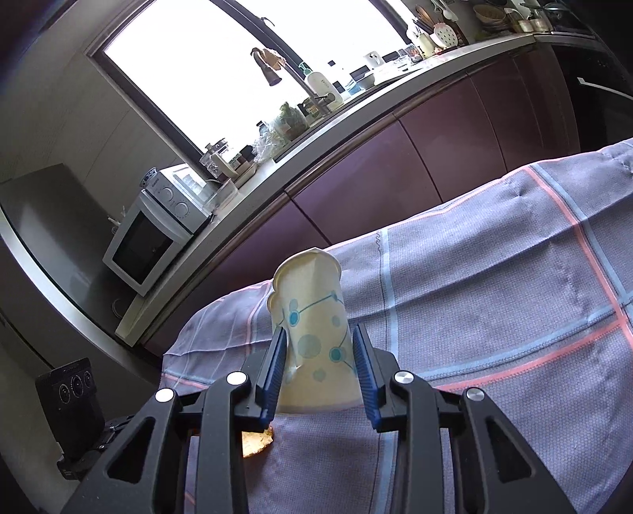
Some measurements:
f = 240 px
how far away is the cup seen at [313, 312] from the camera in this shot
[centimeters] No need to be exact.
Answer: 11 cm, roughly.
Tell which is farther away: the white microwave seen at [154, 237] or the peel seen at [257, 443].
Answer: The white microwave, I'd say.
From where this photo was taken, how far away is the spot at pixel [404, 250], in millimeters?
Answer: Looks like 199 mm.
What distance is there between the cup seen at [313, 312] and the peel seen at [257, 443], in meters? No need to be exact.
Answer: Around 0.15 m.
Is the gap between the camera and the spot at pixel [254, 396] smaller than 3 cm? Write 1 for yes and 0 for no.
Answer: 0
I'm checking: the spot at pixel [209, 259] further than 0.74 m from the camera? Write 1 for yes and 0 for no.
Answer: 0
